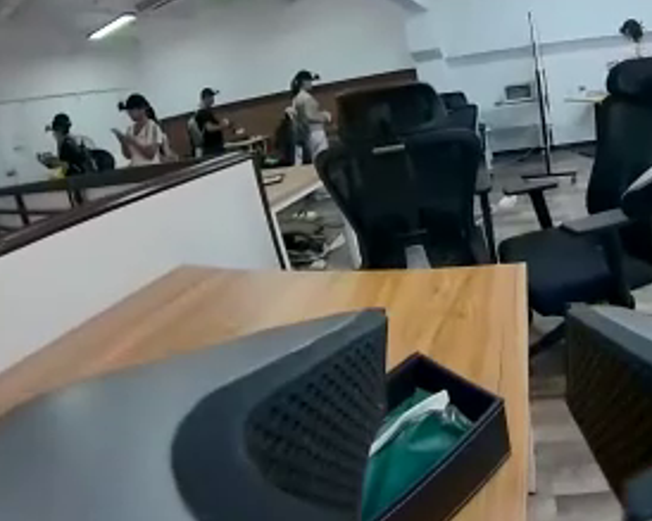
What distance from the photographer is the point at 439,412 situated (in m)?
0.354

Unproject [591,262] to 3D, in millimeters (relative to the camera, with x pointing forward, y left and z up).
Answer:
(1013, -858, -68)

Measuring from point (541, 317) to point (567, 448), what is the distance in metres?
0.634

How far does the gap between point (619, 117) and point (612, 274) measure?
2.133 ft

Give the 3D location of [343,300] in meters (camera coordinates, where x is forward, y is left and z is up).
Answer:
(0.791, -0.035, -0.083)

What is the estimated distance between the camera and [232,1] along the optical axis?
508.4 cm

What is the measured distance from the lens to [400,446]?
0.339 meters

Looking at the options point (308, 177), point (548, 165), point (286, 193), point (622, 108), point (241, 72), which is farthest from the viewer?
point (241, 72)

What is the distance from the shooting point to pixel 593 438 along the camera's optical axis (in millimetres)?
82

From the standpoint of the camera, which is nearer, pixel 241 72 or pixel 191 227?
pixel 191 227

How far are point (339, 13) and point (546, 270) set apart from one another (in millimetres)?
4815

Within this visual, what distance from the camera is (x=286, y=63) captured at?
5.108 meters

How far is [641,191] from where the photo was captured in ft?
0.674

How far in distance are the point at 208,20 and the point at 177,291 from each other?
6126 mm

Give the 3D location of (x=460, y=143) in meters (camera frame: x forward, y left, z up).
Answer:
(0.970, -0.382, 0.332)

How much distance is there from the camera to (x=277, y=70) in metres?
5.237

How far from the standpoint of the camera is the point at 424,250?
121.8cm

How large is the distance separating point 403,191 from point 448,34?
3.782 meters

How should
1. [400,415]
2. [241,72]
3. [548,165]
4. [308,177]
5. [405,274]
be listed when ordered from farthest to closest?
[241,72]
[548,165]
[308,177]
[405,274]
[400,415]

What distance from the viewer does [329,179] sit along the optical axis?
3.933ft

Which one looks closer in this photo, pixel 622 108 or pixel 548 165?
pixel 622 108

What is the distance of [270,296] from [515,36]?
13.817 ft

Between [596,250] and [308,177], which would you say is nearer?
[596,250]
